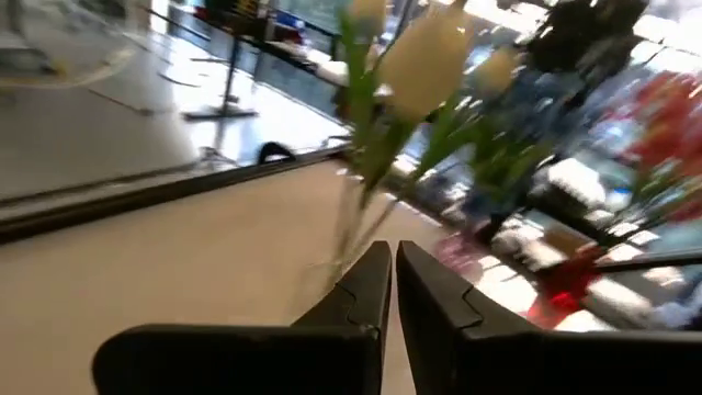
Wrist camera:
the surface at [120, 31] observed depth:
327 cm
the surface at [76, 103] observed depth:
232 cm
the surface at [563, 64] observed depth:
39 cm
